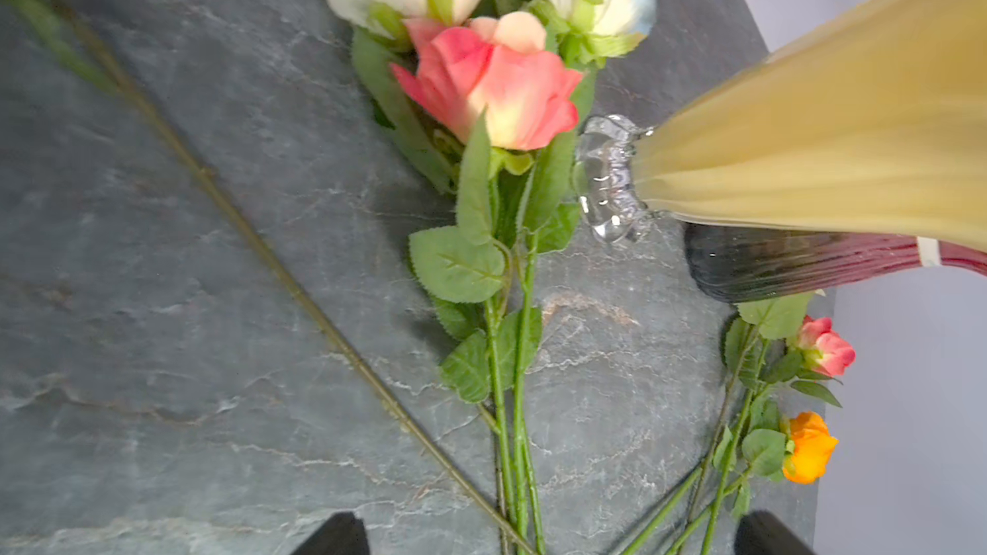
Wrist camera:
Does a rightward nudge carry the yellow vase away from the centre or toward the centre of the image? away from the centre
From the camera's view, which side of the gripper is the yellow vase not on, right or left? left
